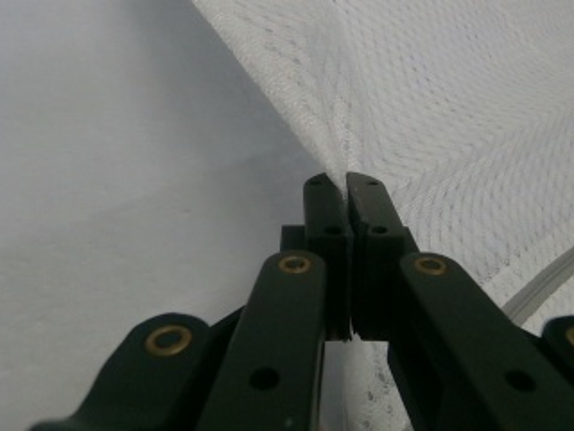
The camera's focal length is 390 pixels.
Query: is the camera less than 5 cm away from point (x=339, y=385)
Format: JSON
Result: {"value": false}
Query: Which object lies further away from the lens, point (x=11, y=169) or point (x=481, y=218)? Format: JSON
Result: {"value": "point (x=481, y=218)"}
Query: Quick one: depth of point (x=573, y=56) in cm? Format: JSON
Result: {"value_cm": 23.9}
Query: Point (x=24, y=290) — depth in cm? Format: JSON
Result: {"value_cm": 10.4}
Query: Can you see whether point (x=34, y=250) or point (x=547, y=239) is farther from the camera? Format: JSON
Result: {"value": "point (x=547, y=239)"}
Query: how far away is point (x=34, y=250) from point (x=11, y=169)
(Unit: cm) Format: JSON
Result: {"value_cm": 2.4}
